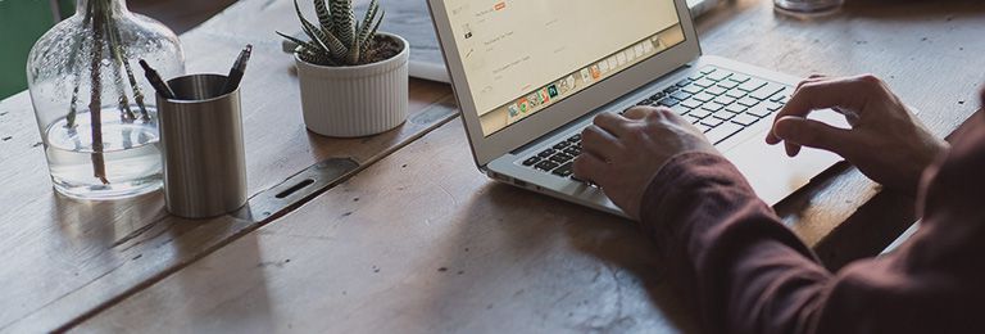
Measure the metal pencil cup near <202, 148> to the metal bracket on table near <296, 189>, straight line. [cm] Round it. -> They're about 11 cm apart.
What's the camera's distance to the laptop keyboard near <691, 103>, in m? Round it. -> I'd estimate 1.51 m.
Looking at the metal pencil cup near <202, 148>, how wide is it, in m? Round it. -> 0.06 m, roughly.
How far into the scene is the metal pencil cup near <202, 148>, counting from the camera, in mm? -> 1316 mm, roughly.
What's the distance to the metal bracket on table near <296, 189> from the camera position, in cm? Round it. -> The metal bracket on table near <296, 189> sits about 140 cm away.
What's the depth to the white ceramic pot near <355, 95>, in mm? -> I'd say 1476 mm.
